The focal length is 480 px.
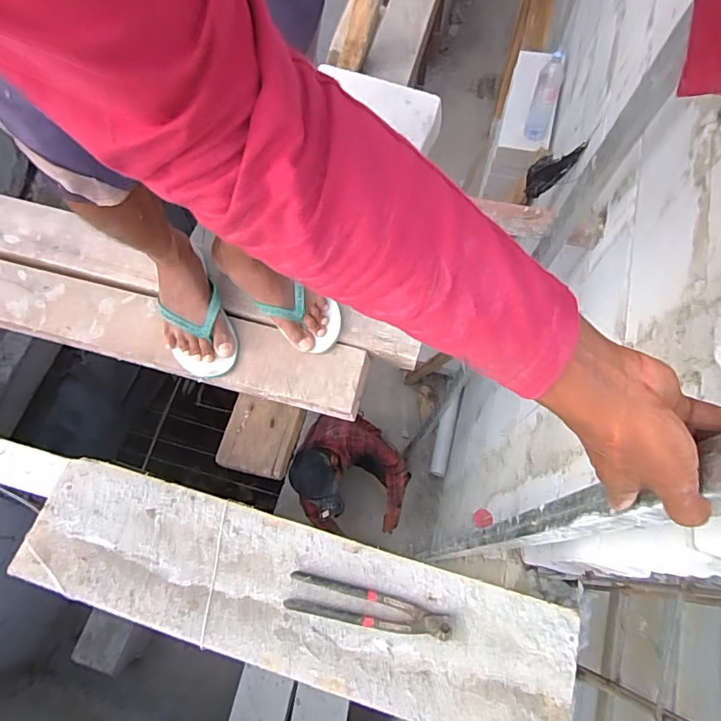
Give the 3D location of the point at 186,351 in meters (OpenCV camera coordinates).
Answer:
(-0.295, -0.016, 0.818)

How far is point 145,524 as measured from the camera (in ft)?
2.275

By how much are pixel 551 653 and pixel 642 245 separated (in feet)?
2.041

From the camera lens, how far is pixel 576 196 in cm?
92.0

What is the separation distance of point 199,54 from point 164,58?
13mm

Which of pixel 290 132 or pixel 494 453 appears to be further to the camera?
pixel 494 453

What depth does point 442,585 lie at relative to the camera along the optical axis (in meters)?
0.660

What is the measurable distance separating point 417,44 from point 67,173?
1.084 metres

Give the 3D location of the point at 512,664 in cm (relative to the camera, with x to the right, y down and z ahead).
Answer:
(19.6, 39.3, 62.2)

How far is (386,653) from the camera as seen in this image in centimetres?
62.8

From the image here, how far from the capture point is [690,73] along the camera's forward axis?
11.07 inches

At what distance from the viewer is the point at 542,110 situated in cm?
190.6

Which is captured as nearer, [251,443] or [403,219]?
[403,219]

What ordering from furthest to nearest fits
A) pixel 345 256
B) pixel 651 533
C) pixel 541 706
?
1. pixel 541 706
2. pixel 651 533
3. pixel 345 256

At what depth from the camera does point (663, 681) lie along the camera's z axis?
2080 mm

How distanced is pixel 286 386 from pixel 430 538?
1937 millimetres

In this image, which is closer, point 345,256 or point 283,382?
point 345,256

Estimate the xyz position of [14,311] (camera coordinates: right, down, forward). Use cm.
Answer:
(-62.0, -8.8, 86.4)

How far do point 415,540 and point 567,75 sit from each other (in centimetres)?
222.5

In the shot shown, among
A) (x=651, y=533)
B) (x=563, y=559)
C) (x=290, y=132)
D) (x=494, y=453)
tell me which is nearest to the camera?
(x=290, y=132)

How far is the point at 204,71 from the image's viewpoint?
17.6 centimetres

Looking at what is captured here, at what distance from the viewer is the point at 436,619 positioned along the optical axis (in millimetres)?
622

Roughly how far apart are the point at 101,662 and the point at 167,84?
2505 millimetres
